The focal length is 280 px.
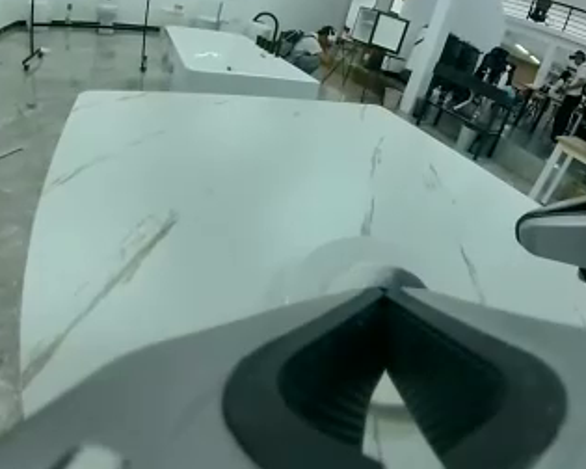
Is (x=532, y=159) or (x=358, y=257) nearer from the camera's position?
(x=358, y=257)

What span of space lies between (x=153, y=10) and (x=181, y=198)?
5752 mm

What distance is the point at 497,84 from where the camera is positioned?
2338 mm

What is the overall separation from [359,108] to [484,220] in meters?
0.457

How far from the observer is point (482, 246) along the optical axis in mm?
319

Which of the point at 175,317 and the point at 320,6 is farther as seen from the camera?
the point at 320,6

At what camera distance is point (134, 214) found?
0.901 ft

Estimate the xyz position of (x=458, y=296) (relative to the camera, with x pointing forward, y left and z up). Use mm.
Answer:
(257, -159, -72)

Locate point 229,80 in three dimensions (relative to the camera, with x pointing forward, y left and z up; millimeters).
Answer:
(1326, 363, 754)

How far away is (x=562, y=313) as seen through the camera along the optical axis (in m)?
0.237

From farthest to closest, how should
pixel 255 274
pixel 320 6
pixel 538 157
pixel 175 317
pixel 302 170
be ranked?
pixel 320 6 → pixel 538 157 → pixel 302 170 → pixel 255 274 → pixel 175 317

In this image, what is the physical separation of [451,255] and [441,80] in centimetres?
373.2

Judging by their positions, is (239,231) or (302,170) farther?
(302,170)

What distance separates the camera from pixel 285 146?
17.20 inches

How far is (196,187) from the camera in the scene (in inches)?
12.74

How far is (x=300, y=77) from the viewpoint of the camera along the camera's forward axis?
61.70 inches

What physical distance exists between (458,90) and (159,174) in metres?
3.793

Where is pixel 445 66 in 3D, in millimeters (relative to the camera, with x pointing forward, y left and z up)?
(2665, -1834, 2050)

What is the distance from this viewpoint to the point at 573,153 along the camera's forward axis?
1.147 m

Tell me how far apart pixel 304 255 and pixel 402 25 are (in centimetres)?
358.2

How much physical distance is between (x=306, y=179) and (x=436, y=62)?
398.0 cm

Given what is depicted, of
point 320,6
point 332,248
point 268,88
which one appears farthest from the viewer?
point 320,6

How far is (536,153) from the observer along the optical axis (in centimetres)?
250.2
